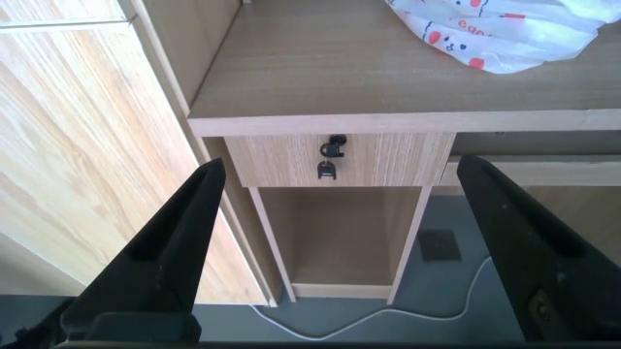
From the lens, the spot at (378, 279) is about 81.9 cm away.
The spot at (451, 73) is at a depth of 38.8 cm.
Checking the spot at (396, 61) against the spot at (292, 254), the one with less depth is the spot at (396, 61).
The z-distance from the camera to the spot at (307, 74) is 40.5 cm.
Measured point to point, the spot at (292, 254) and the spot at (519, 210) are 75.8 cm apart.
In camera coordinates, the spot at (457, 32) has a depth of 38.3 cm.
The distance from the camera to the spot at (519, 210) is 9.5 cm.
